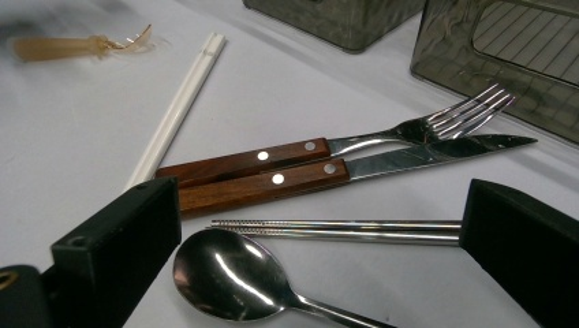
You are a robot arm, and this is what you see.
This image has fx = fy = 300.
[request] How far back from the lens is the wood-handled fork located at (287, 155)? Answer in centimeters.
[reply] I'd estimate 16.5cm.
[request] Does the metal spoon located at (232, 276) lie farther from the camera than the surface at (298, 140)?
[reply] no
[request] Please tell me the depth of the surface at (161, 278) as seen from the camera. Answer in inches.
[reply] That's 5.4in.
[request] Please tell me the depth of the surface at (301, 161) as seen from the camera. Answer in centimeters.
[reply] Estimated at 16.6cm.
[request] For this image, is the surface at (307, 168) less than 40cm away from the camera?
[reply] yes
